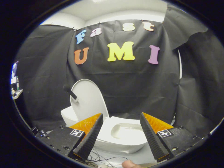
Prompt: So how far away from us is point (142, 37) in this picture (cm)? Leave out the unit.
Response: 87.9

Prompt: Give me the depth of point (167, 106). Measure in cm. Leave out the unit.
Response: 85.0

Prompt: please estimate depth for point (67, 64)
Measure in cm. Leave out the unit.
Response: 130.2

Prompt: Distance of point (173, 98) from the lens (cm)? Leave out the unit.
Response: 78.1

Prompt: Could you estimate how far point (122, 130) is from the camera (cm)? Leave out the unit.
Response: 49.8

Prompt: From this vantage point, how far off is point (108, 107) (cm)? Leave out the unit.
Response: 125.5

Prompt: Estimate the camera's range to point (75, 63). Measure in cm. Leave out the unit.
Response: 132.4

